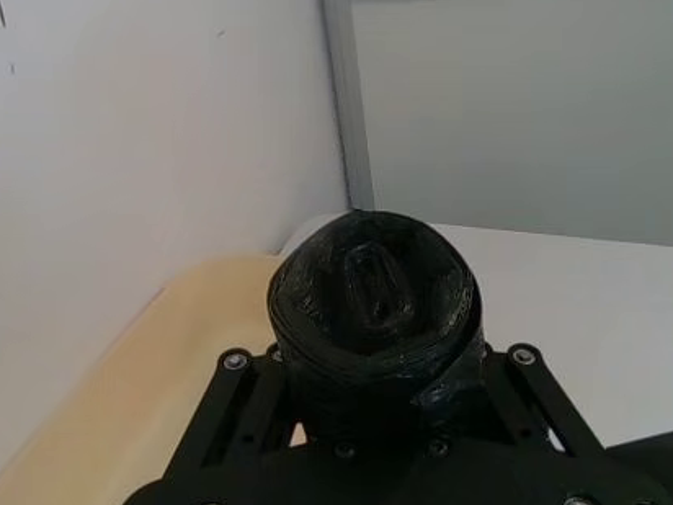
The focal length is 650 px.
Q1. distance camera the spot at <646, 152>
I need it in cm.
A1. 80.2 cm, roughly.

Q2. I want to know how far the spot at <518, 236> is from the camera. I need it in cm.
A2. 73.9 cm, roughly.

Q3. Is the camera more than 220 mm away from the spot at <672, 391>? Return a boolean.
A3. true

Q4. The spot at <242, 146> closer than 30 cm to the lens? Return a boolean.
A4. false

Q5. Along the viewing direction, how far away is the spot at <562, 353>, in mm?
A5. That's 597 mm.

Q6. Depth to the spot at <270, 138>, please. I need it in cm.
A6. Looks like 71.5 cm.

